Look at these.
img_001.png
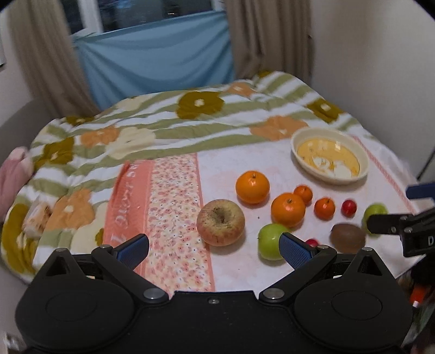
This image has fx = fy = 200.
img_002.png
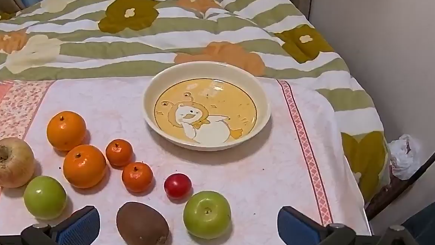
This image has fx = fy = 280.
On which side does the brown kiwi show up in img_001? Right
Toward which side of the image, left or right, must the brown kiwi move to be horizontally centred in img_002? Right
